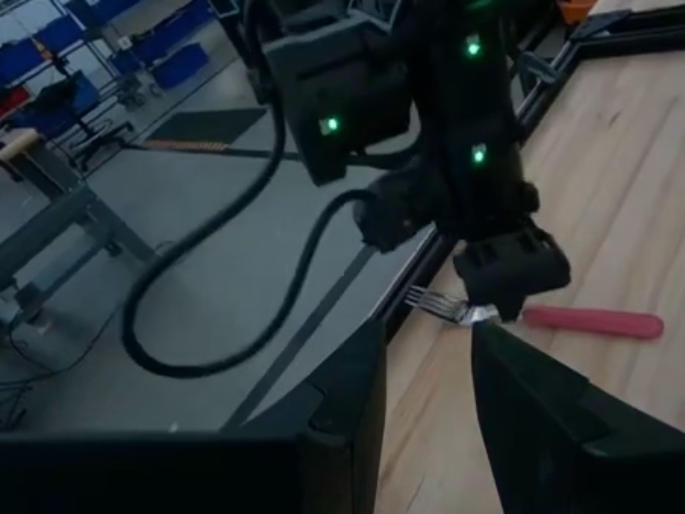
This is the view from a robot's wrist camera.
Q1. What's the camera depth reading for pixel <282, 90>? Round it. Write numbers in words.
A1. twenty-four centimetres

Q2. Estimate how far from the lens pixel <566, 156> is. Round it. Write numbers in words.
A2. forty-eight centimetres

Q3. Seen from the camera, which is farther off, pixel <396, 123> or pixel <535, 59>?
A3. pixel <535, 59>

Q4. Measured from the camera, is pixel <663, 414> farther than pixel <214, 159>? (yes/no)
A4. no

Q5. Along the viewing direction, how far away is pixel <44, 18>? Round it. Write numbers in words.
A5. four hundred sixty-three centimetres

